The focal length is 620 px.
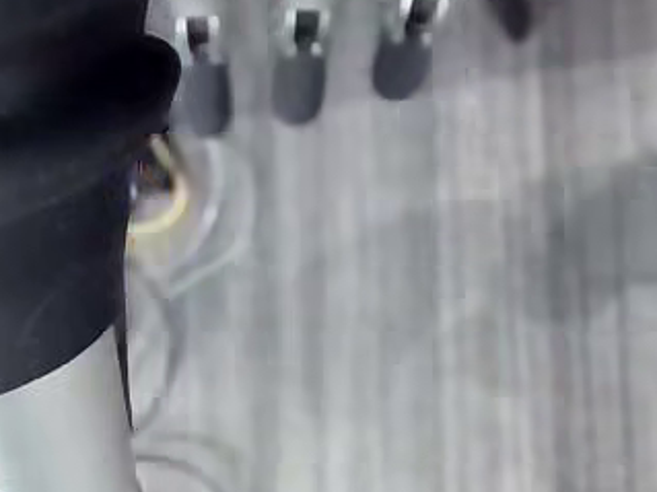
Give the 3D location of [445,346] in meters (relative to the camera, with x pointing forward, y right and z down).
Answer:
(0.634, 0.114, 0.097)

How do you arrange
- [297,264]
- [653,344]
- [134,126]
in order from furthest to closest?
[297,264]
[653,344]
[134,126]

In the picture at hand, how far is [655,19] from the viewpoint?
22.81 inches

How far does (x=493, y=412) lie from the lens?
0.613 metres

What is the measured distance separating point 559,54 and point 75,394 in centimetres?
62.5

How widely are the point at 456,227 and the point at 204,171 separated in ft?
1.025

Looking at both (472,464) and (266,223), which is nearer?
(472,464)

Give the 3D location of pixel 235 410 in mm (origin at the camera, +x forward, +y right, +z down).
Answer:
(716, -105, 183)

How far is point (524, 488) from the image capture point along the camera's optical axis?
0.601 metres

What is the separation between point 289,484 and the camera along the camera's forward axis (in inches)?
26.83

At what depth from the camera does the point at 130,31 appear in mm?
60

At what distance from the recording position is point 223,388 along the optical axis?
2.379ft

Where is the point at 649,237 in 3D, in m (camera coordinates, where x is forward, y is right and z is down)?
(0.587, 0.287, -0.009)

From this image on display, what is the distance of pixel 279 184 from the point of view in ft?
2.345

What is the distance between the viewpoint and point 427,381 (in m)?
0.638

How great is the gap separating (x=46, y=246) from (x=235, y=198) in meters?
0.685

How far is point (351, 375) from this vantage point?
2.185ft

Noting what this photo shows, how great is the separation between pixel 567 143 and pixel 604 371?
0.690 ft

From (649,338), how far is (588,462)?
121mm

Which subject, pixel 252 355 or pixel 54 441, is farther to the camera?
pixel 252 355

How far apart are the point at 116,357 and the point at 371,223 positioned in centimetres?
59.8

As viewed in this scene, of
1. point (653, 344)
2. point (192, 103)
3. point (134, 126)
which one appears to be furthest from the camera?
point (653, 344)

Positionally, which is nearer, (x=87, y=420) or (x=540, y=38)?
(x=87, y=420)
